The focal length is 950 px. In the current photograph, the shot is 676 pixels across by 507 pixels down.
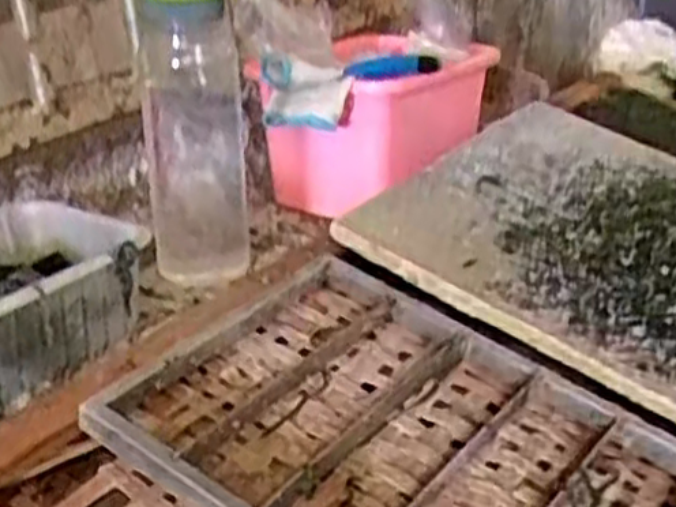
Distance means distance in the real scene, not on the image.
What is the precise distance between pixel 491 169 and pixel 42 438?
49.7 centimetres

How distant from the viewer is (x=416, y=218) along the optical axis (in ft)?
2.65

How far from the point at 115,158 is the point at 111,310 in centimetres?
23.0

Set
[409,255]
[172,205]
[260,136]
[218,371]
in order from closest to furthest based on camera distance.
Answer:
[218,371] < [409,255] < [172,205] < [260,136]

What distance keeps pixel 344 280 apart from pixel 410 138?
0.32 meters

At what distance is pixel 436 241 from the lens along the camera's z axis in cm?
78.8

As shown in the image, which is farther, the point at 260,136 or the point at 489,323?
the point at 260,136

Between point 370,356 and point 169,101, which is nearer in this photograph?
point 370,356

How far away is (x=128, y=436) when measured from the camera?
0.57 m

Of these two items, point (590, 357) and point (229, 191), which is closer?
point (590, 357)

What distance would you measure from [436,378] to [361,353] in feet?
0.20

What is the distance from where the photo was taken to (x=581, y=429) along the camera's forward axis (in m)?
0.66

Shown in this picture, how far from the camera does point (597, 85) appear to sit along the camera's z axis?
3.764ft

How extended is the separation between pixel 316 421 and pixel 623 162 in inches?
19.28

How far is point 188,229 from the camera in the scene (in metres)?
0.87

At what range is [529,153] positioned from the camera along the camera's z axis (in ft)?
3.09

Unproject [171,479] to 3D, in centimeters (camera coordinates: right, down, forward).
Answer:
(-9.7, 13.1, 55.4)

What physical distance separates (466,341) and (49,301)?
1.014ft

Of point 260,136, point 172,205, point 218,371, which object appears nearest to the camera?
point 218,371

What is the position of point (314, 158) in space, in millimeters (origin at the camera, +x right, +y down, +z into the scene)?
(-26, -105, 1051)

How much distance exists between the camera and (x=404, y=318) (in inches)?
28.74

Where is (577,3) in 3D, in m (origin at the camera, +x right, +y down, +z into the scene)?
(0.509, -0.532, 2.000)

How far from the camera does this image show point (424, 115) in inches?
39.73
